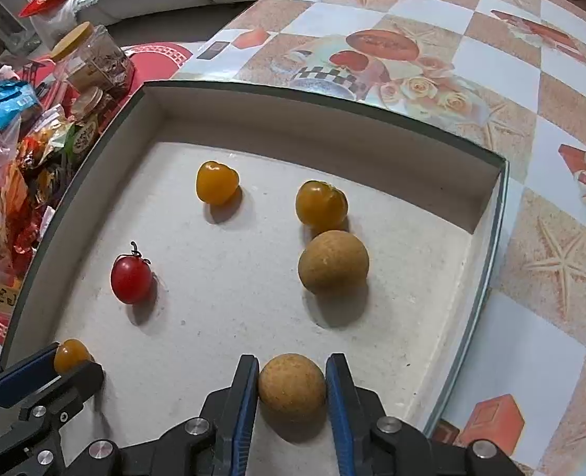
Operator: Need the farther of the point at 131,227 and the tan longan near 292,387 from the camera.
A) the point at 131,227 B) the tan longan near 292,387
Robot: A) the point at 131,227
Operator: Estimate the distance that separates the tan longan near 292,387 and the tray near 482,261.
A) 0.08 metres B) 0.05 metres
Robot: A) 0.08 metres
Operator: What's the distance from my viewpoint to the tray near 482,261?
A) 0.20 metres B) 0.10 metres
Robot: B) 0.10 metres
